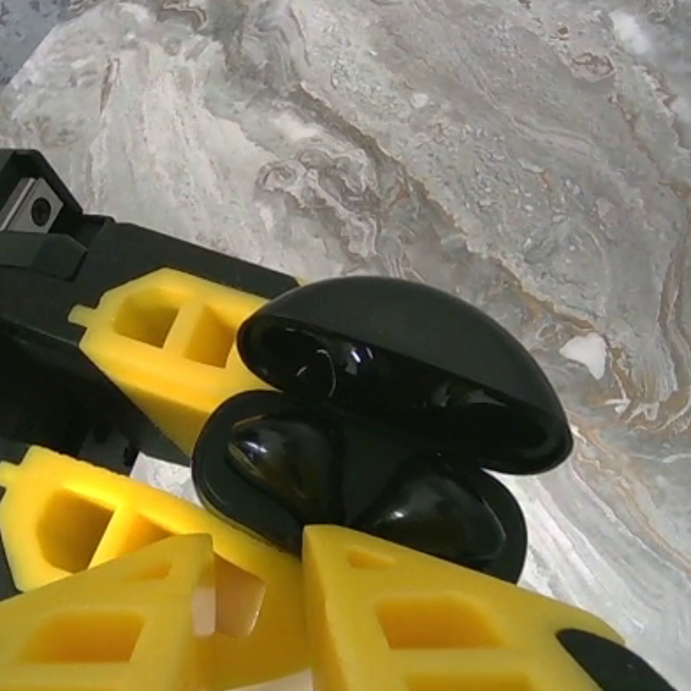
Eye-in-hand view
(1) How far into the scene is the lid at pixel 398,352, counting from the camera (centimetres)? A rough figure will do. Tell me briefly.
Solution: 9 centimeters, roughly.
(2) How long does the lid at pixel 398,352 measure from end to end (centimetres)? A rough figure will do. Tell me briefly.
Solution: Roughly 4 centimeters.
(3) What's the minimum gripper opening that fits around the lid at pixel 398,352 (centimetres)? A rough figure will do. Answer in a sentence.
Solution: That'd be about 2 centimeters.
